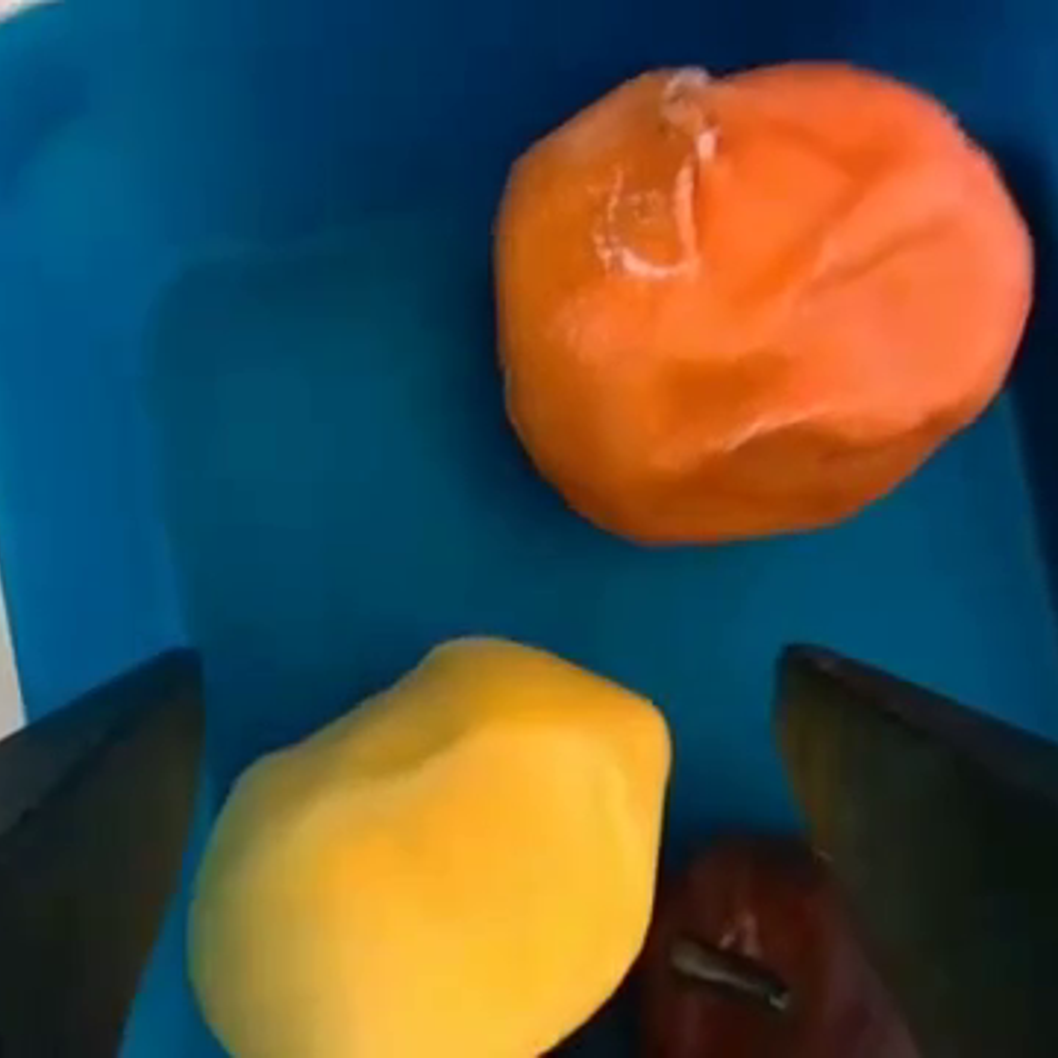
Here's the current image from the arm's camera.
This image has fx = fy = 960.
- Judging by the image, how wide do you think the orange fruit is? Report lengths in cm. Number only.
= 6.8
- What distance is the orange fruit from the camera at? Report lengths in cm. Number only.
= 11.6
